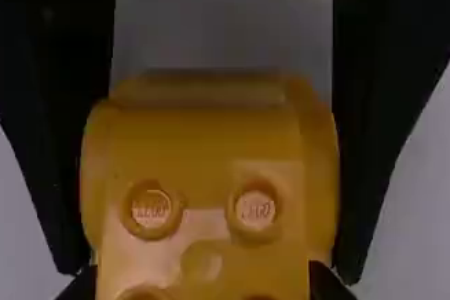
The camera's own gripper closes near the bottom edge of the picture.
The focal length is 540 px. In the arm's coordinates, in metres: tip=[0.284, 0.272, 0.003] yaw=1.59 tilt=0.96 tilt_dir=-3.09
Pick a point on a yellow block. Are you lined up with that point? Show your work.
Yellow block: pixel (209, 169)
Spot straight below the gripper: (207, 295)
Offset right in the picture ≈ 0.001 m
Offset up in the picture ≈ 0.016 m
Picture right, in the arm's axes = (cos(yaw), sin(yaw)) = (cos(1.59), sin(1.59)) = (-0.019, 1.000)
Picture up, in the arm's axes = (-sin(yaw), cos(yaw)) = (-1.000, -0.019)
Move = offset right × picture right + offset up × picture up = 0.001 × (-0.019, 1.000) + 0.016 × (-1.000, -0.019) = (-0.016, 0.001) m
Goal = tip + move = (0.284, 0.272) + (-0.016, 0.001) = (0.268, 0.273) m
Length of the move = √((-0.016)² + 0.001²) = 0.016 m
Lined up (within 0.02 m)? 0.016 < 0.02, so yes
